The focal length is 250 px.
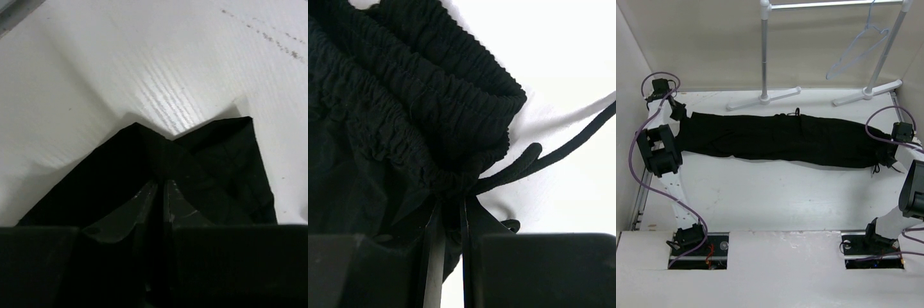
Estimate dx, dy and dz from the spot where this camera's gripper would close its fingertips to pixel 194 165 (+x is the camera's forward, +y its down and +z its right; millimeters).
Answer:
(38, -8, 26)

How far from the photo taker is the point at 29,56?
139mm

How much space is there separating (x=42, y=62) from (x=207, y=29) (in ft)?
0.325

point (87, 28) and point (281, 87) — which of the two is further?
point (281, 87)

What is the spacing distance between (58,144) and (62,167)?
17 mm

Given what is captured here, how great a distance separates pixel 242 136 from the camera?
0.190m

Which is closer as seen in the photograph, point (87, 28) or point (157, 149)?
point (87, 28)

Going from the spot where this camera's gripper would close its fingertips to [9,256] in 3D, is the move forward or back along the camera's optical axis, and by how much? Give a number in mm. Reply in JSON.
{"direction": "back", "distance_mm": 117}

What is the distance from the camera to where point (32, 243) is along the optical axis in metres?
0.033

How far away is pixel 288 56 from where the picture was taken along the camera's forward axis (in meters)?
0.174

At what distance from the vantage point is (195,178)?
0.188 metres

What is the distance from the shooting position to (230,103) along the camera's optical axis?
180mm

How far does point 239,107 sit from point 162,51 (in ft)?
0.234

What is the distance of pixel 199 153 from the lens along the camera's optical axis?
0.610 ft

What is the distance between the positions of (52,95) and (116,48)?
0.152 feet

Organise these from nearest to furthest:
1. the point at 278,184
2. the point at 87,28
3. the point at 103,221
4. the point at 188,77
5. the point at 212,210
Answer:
the point at 103,221, the point at 87,28, the point at 188,77, the point at 212,210, the point at 278,184

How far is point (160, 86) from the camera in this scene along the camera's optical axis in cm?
16.2

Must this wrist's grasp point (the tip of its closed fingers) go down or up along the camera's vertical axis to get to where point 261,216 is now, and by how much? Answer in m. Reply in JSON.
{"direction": "down", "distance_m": 0.042}

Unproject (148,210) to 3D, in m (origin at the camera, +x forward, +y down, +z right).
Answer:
(0.097, 0.022, -0.002)

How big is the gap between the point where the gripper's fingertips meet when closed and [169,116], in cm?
4.8

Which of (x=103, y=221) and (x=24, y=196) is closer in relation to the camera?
(x=103, y=221)

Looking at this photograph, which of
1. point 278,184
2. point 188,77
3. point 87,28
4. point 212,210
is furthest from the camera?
point 278,184

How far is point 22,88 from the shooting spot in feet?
0.475

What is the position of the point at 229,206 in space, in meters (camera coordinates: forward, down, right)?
(0.203, 0.043, 0.062)

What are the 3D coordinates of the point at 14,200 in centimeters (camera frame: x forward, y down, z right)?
(17.6, 3.1, -9.4)

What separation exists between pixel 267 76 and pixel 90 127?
13.0cm

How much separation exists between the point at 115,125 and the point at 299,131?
157 mm
